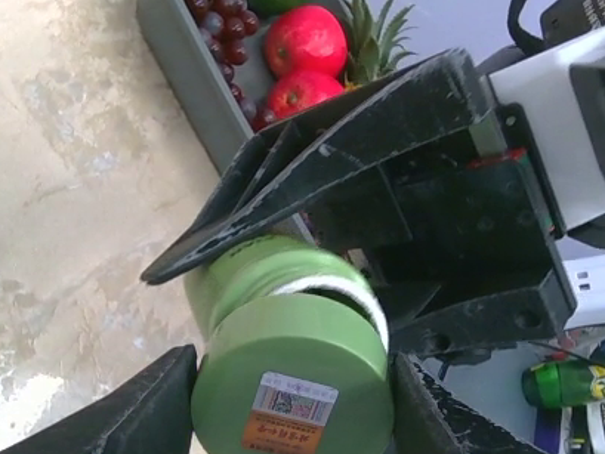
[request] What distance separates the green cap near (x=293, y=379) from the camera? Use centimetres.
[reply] 12.8 cm.
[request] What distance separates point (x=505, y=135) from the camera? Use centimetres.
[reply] 18.8 cm.
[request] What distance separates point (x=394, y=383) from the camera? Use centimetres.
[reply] 13.4 cm.
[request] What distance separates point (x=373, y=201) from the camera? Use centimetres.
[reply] 22.1 cm.
